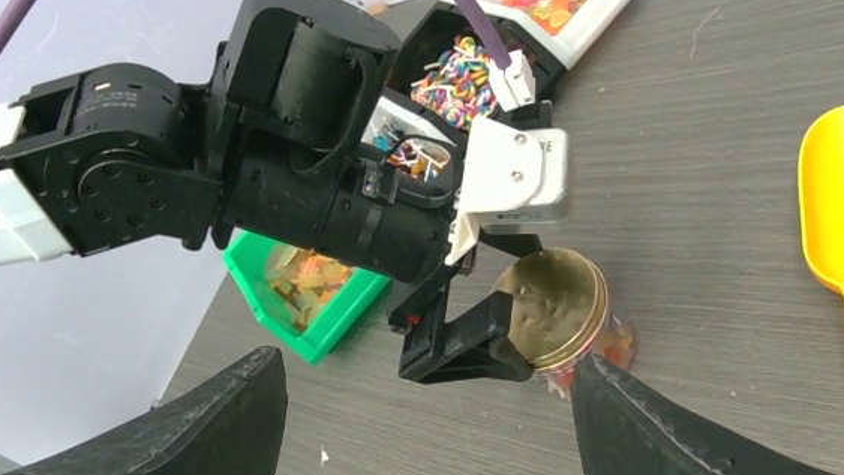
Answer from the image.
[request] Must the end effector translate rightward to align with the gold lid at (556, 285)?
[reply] Yep.
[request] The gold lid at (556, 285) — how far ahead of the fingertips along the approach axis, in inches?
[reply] 7.5 inches.
